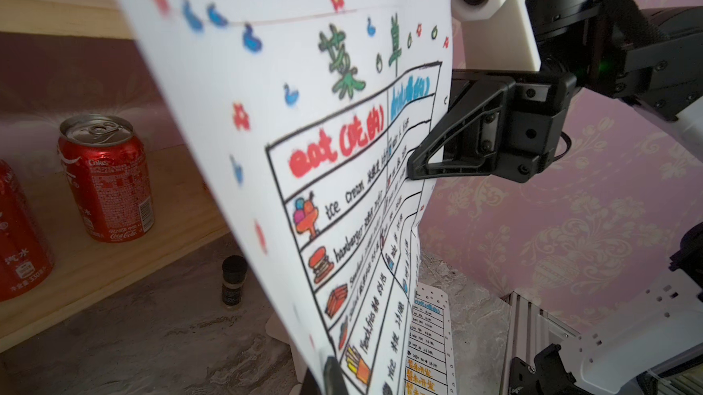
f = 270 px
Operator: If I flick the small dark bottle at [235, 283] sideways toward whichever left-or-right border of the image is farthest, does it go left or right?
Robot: Right.
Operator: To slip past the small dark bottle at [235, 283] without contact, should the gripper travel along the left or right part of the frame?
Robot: Right.
